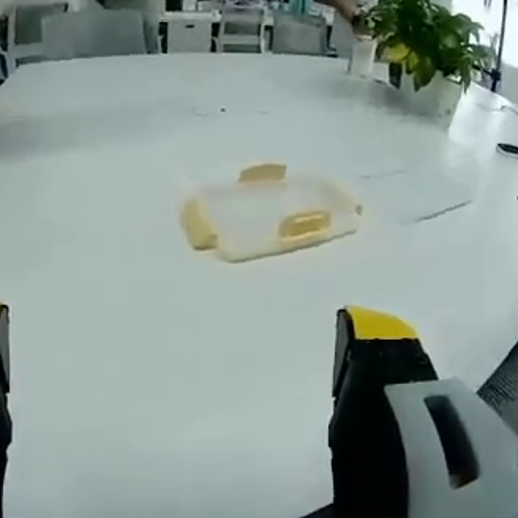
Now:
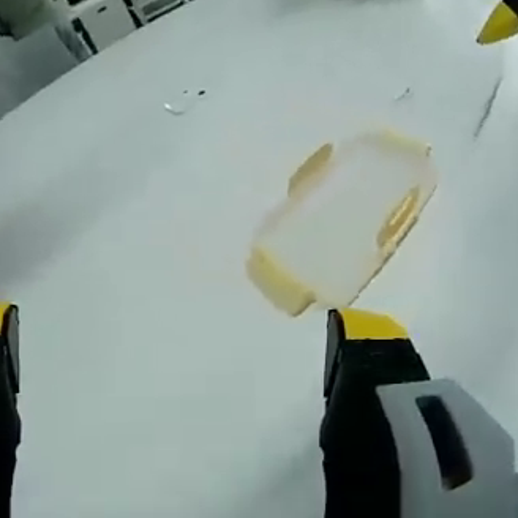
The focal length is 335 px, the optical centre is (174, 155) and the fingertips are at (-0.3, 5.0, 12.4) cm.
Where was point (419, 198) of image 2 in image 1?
[331, 223]
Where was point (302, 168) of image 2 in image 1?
[254, 168]
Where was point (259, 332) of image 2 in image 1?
[166, 246]
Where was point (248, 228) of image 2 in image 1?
[198, 190]
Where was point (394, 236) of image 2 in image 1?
[297, 235]
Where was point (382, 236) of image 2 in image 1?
[285, 228]
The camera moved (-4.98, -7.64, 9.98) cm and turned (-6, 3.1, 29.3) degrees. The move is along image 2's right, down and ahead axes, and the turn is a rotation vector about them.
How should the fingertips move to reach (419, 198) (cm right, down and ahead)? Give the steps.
Same point in image 1: (331, 223)
Lens distortion: too large to triangulate
Depth: about 22.6 cm
Right of the camera: about 20.8 cm
Down from the camera: about 3.6 cm
From the fingertips = (right, down, depth) - fingertips = (20.8, 3.6, 22.6) - (-0.3, 5.0, 12.4) = (21.1, -1.4, 10.2) cm
Is that point where the fingertips would close? no
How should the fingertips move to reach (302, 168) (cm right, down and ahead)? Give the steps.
Same point in image 1: (254, 168)
Lens distortion: small
With the camera's turn undone = (254, 168) rotated by (6, -3.1, -29.3) degrees = (224, 98)
Shift in x = 224 - 302 = -78 px
Pixels from centre = 224 - 174 = 50 px
Depth = (focal length * move right - pixels from centre * move ahead) / shift = (335 * (-4.98) - 50 * 9.98) / (-78) = (-1668.3 - 499) / (-78) = -2167.3 / (-78) = 27.8 cm
Right of the camera: about 11.2 cm
Down from the camera: about 1.1 cm
From the fingertips = (right, down, depth) - fingertips = (11.2, 1.1, 27.8) - (-0.3, 5.0, 12.4) = (11.5, -3.9, 15.4) cm
Is that point where the fingertips would close? no
